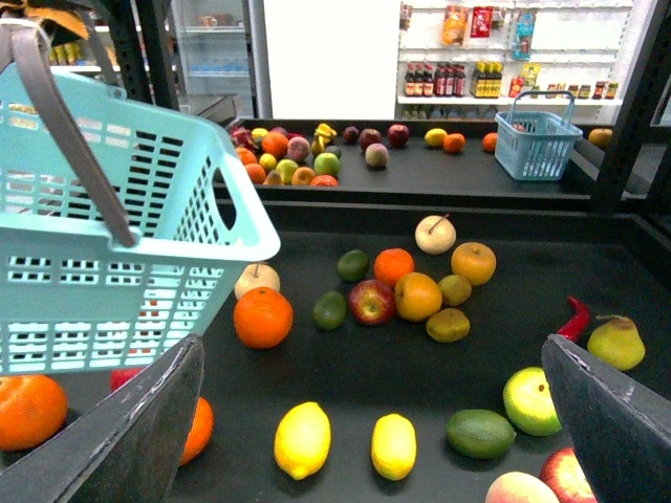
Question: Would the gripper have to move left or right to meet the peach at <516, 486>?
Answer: right

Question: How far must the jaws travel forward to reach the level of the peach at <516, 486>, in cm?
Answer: 18.1

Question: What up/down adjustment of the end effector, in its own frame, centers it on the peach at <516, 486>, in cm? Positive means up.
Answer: -35.9

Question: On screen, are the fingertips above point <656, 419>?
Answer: yes

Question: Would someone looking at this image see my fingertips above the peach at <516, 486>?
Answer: yes

